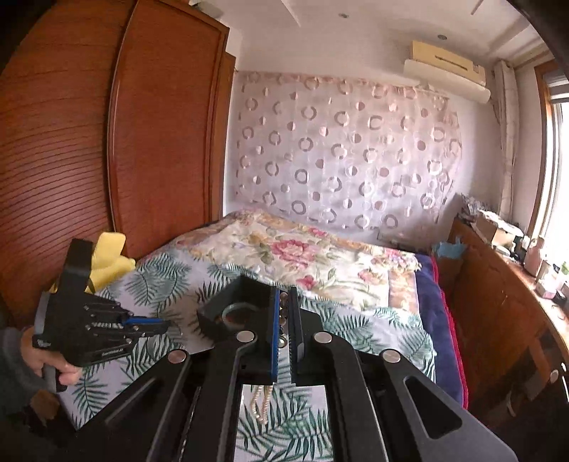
<question>Camera distance of the spot at (180, 79)?
1) 1329 millimetres
2) 850 millimetres</question>
<answer>2</answer>
<question>closer to camera: the spot at (457, 237) or the spot at (167, 217)?
1) the spot at (457, 237)
2) the spot at (167, 217)</question>
<answer>2</answer>
<question>In this picture, how far from the camera is the spot at (224, 356)?
1) 132 millimetres
2) 67 millimetres</question>
<answer>2</answer>
<question>hey which is further back, the spot at (366, 121) or the spot at (268, 287)
1) the spot at (268, 287)
2) the spot at (366, 121)</question>
<answer>2</answer>
<question>Report the depth value at the spot at (292, 103).
1) 4023 millimetres
2) 1840 millimetres</question>
<answer>2</answer>
